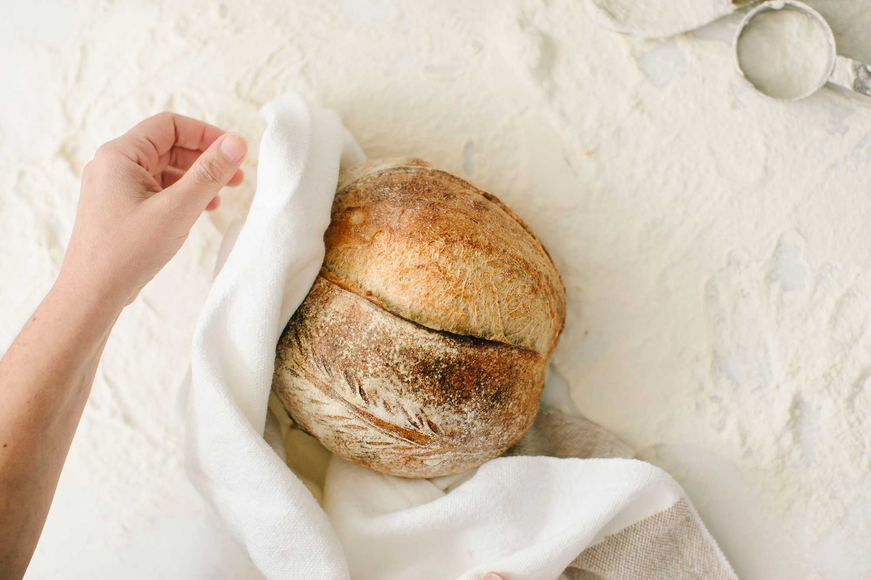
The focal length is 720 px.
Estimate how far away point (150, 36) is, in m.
0.708
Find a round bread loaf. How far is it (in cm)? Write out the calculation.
Location: (421, 326)
Endpoints: (395, 474), (447, 174)
Size in the image = sqrt((447 - 395)^2 + (474 - 174)^2) = 304 px
Physical size ≈ 24.0 cm
Depth = focal length * physical size / size in the image = 720 * 24.0 / 304 = 56.8 cm
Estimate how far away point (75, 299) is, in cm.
54.5
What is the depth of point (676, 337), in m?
0.671
